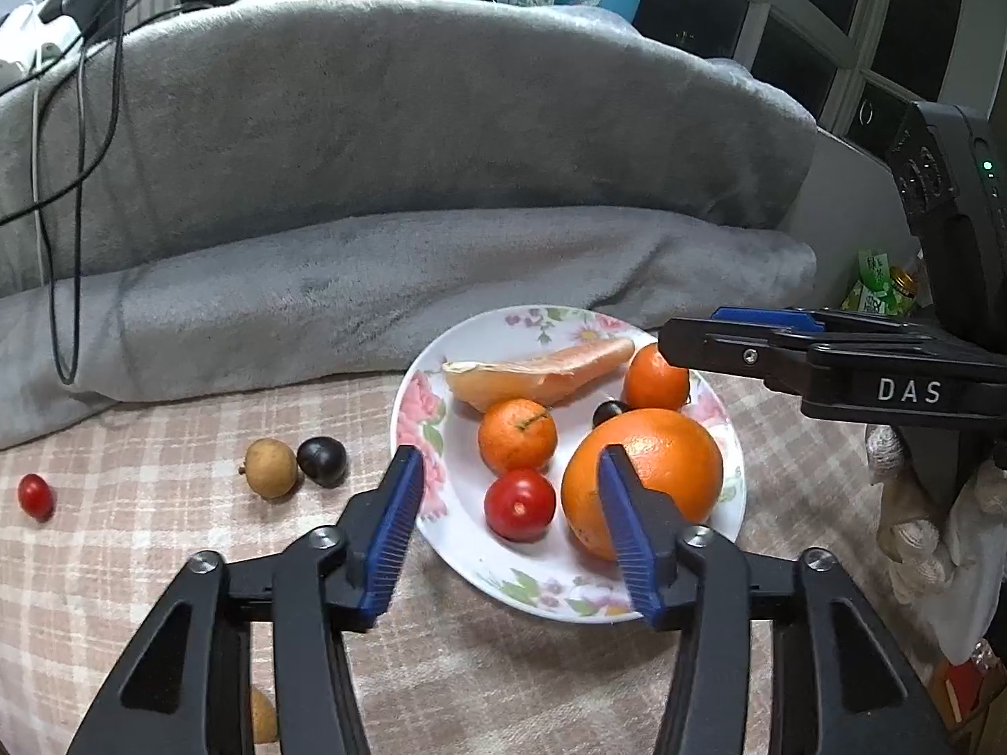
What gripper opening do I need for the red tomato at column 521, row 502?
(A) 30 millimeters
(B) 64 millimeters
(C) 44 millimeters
A
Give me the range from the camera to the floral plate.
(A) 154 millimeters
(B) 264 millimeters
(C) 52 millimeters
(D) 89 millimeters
A
